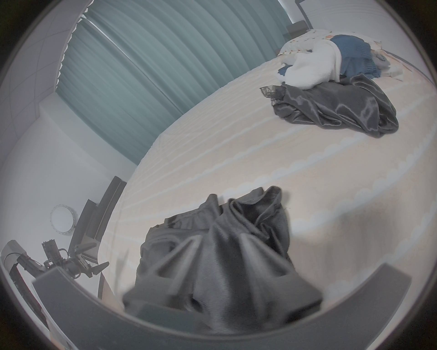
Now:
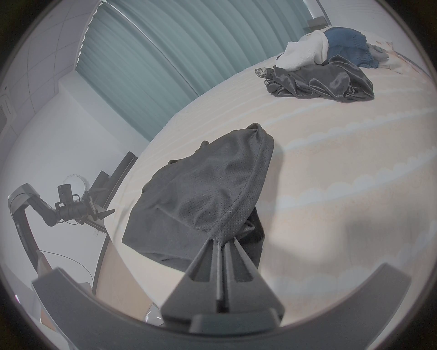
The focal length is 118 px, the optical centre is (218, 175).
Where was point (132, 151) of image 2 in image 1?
[118, 175]
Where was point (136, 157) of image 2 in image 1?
[123, 182]
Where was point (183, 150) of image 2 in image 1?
[180, 195]
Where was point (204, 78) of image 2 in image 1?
[186, 95]
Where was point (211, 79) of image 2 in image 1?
[194, 95]
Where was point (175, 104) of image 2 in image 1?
[159, 124]
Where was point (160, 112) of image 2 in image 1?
[144, 133]
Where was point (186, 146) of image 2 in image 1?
[181, 188]
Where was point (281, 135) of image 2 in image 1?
[321, 192]
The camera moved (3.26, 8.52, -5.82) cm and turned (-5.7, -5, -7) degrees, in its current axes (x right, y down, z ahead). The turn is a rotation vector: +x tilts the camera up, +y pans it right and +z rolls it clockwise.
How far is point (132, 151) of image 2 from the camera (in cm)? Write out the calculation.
In image 1: (118, 175)
Lens distortion: too large to triangulate
Estimated depth ≈ 206.0 cm
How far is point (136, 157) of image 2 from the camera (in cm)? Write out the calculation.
In image 1: (123, 182)
Lens distortion: too large to triangulate
Estimated depth ≈ 212.1 cm
